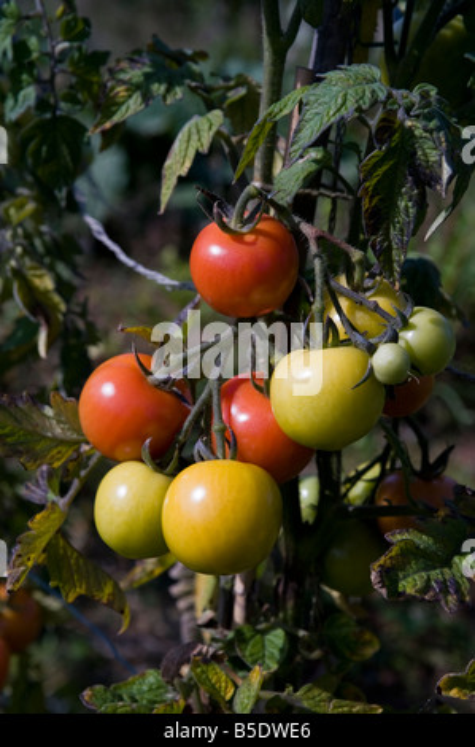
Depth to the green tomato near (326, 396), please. 63.4 centimeters.
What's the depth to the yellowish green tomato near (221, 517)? 65.4 centimeters.
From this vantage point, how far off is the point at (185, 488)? 66.4 centimeters.
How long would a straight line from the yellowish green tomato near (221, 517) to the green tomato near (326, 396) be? 9.0 centimeters.
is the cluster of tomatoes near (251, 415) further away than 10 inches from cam Yes.
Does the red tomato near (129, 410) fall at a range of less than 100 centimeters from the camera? Yes.
